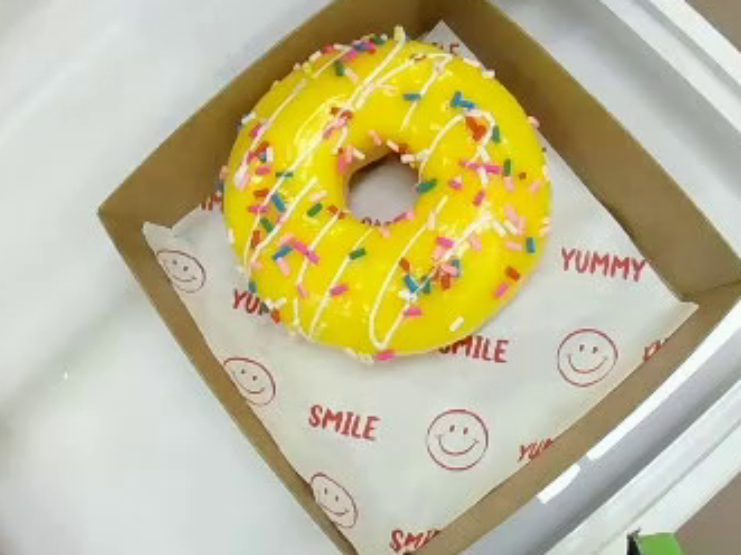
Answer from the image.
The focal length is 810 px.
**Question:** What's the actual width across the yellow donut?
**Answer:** Around 0.091 meters, I'd say.

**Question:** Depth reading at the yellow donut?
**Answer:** 0.211 meters from the camera.

